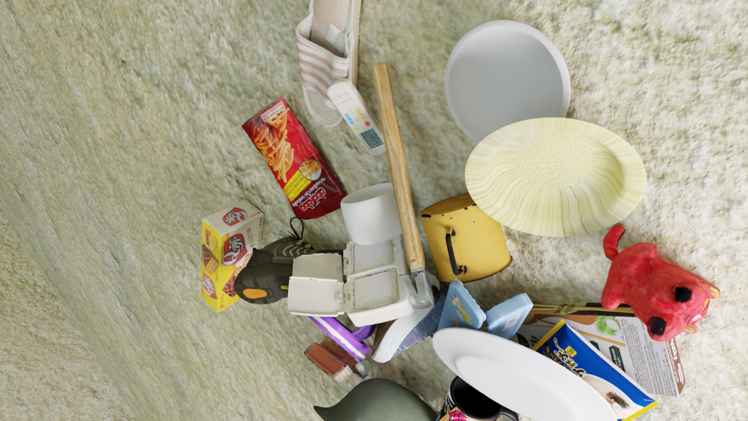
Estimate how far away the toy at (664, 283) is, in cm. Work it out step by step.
Edge pixels: (602, 243), (707, 310)
True size ≈ 13.4 cm
Size in the image = √((707 - 602)² + (310 - 243)²) = 125 px
Focal length ≈ 540 px
Distance = focal length · true size / size in the image = 540 · 13.4 / 125 = 57.9 cm
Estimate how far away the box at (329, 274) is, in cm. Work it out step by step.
Edge pixels: (287, 307), (413, 307)
True size ≈ 18.7 cm
Size in the image = 413 - 287 = 126 px
Distance = focal length · true size / size in the image = 540 · 18.7 / 126 = 80.1 cm
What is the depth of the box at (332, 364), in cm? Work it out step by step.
Edge pixels: (316, 342), (361, 377)
True size ≈ 10.7 cm
Size in the image = √((361 - 316)² + (377 - 342)²) = 57 px
Distance = focal length · true size / size in the image = 540 · 10.7 / 57 = 101.4 cm
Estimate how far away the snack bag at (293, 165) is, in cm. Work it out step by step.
Edge pixels: (261, 110), (328, 213)
True size ≈ 21.2 cm
Size in the image = √((328 - 261)² + (213 - 110)²) = 123 px
Distance = focal length · true size / size in the image = 540 · 21.2 / 123 = 93.1 cm
